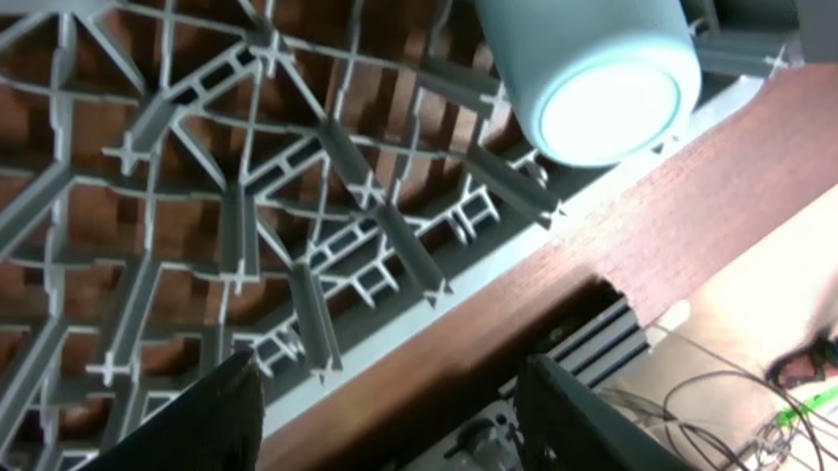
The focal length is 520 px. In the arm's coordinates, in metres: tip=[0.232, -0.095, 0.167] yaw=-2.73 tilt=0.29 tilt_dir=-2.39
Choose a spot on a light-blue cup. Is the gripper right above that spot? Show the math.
Light-blue cup: at (582, 19)
Going straight down, the gripper lands at: (300, 157)
Error right in the picture: about 0.082 m
Error up in the picture: about 0.062 m
Picture right, in the arm's axes = (cos(yaw), sin(yaw)) = (cos(-2.73), sin(-2.73)) = (-0.916, -0.400)
Picture up, in the arm's axes = (-sin(yaw), cos(yaw)) = (0.400, -0.916)
Move = error right * picture right + error up * picture up = 0.082 * (-0.916, -0.400) + 0.062 * (0.400, -0.916) = (-0.050, -0.090) m
Goal = tip + move = (0.232, -0.095) + (-0.050, -0.090) = (0.182, -0.185) m
Length of the move = sqrt((-0.050)^2 + (-0.090)^2) = 0.103 m
Lined up (within 0.02 m)? 0.103 >= 0.02, so no
